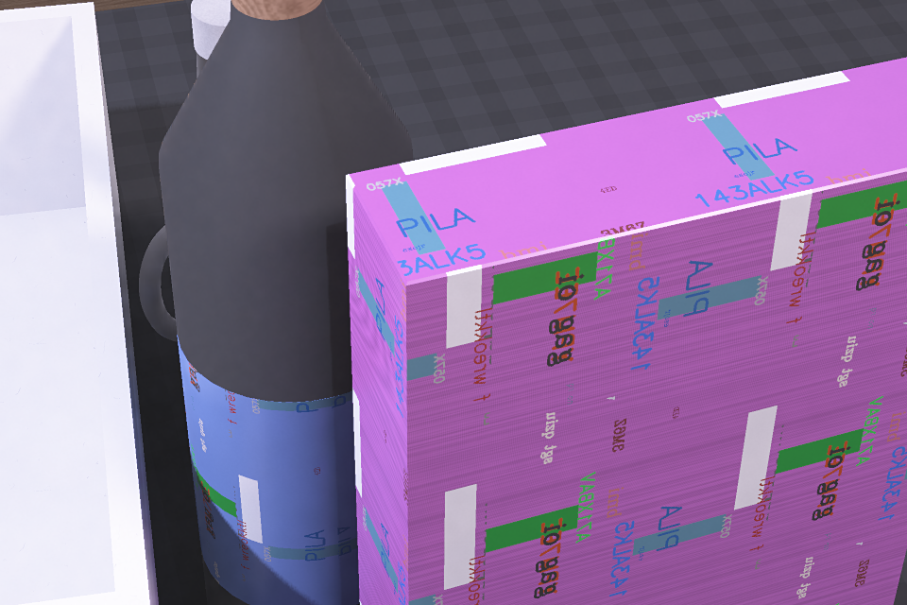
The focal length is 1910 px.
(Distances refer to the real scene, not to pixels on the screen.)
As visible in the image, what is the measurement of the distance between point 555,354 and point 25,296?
0.443 meters

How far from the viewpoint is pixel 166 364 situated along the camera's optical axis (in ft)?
3.027

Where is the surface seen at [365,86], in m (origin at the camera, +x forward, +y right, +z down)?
(0.640, -0.030, -0.072)

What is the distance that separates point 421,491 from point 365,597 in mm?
114

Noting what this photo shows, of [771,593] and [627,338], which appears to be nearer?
[627,338]

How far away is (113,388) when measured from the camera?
73.4 cm

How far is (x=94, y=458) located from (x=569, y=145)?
357 mm

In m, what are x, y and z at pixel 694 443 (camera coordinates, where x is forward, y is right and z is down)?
(0.638, 0.081, 0.047)

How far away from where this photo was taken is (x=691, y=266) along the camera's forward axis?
584 mm

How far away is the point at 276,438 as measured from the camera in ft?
2.262

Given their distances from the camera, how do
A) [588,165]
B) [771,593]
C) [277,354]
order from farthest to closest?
[771,593] → [277,354] → [588,165]

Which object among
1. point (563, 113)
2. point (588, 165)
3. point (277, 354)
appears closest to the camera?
point (588, 165)

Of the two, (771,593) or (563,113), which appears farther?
(563,113)

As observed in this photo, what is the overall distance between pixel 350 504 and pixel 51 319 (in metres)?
0.283

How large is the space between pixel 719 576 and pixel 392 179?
207 millimetres

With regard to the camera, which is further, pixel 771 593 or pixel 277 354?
pixel 771 593

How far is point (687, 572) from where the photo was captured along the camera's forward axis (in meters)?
0.681

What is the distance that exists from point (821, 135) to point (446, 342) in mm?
141

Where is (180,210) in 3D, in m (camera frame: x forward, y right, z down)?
(0.642, -0.092, -0.031)

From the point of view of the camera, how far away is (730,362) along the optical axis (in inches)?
24.37

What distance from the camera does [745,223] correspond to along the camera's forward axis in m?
0.581

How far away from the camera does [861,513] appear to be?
0.697 metres

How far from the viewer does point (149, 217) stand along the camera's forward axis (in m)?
1.010
